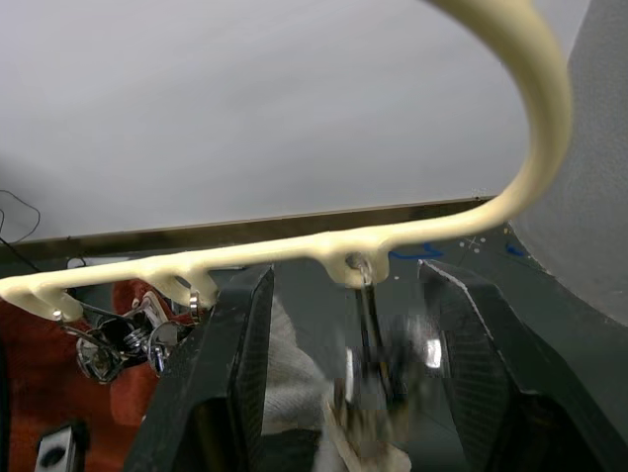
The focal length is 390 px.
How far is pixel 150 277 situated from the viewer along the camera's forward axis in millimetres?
124

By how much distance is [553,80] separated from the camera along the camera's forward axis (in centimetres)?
7.9

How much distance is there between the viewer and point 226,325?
0.071m

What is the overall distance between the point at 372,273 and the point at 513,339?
46mm

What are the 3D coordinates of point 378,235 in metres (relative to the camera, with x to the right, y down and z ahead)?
(0.017, 0.000, 0.104)

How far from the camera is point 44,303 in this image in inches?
4.96

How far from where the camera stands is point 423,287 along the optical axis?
0.103m

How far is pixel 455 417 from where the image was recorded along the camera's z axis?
0.085 metres

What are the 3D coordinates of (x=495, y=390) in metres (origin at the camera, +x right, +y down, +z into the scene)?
(0.031, 0.027, 0.066)

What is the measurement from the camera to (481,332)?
71 mm

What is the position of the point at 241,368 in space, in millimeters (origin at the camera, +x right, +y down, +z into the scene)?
(-12, 22, 65)

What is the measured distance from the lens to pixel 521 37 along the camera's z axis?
75 mm

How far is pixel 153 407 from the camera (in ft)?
0.198

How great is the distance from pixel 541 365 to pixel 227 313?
0.182 feet

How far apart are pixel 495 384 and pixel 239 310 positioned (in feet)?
0.156

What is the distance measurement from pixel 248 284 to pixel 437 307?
0.047 metres
